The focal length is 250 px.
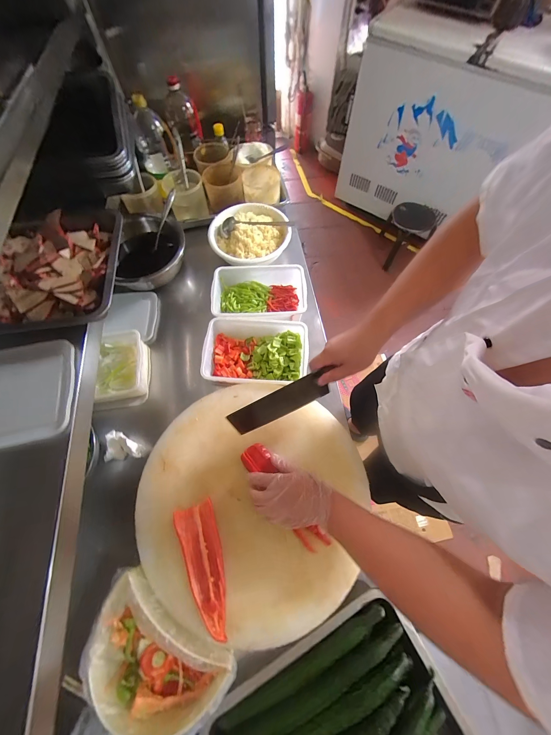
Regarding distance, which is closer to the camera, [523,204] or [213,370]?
[523,204]

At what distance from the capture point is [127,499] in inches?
24.21

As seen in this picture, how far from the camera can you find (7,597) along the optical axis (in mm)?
380

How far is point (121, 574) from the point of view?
1.529 ft

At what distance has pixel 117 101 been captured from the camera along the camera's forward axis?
642 mm

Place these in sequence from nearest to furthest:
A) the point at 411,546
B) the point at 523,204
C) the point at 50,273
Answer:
the point at 523,204
the point at 411,546
the point at 50,273

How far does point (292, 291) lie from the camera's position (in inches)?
31.75

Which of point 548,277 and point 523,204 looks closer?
point 548,277

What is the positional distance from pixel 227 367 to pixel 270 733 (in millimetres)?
659

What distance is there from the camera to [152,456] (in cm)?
54.1

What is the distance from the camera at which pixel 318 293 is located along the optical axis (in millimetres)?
1980

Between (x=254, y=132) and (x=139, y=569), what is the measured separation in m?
1.347

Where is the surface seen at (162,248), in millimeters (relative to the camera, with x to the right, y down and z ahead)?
(-386, -403, 862)

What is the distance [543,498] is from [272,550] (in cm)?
43.6

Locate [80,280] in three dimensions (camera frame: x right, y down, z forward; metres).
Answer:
(-0.382, -0.171, 0.497)

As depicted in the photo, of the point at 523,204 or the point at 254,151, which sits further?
the point at 254,151

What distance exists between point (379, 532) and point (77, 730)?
1.900 ft

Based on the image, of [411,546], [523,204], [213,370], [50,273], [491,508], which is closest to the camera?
[491,508]

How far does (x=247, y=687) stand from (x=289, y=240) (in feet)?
3.292

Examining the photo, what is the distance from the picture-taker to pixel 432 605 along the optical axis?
10.95 inches

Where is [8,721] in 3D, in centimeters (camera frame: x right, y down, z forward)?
(-33.7, 44.6, 32.0)

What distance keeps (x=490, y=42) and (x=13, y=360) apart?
220.6 centimetres

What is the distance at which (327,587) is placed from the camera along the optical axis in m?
0.454
